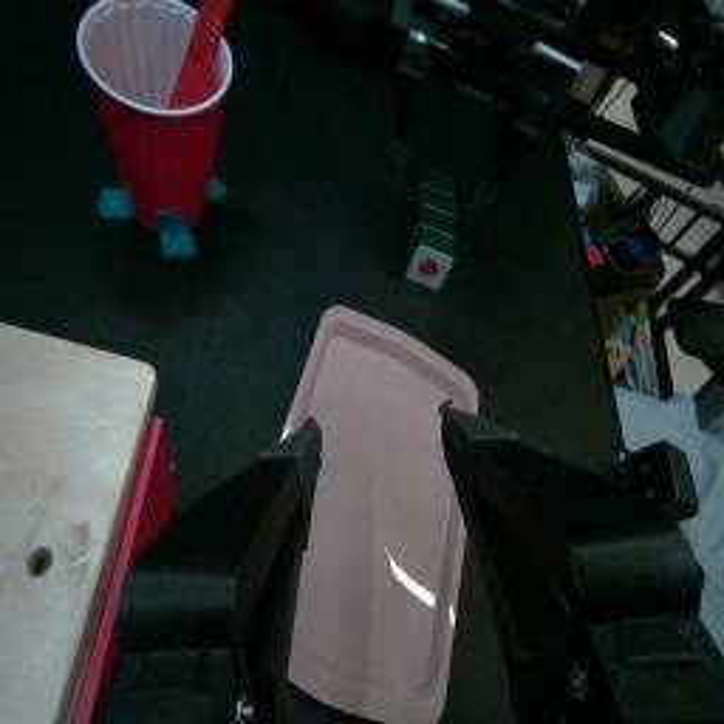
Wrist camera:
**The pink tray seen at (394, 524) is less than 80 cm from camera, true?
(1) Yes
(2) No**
1

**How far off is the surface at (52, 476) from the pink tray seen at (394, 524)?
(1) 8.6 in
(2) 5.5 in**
1

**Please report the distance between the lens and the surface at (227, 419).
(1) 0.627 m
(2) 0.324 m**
2

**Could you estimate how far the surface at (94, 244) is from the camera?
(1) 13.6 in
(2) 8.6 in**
1

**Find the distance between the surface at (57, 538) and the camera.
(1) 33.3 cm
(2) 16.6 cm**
2

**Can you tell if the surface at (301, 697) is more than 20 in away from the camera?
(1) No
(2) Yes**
1

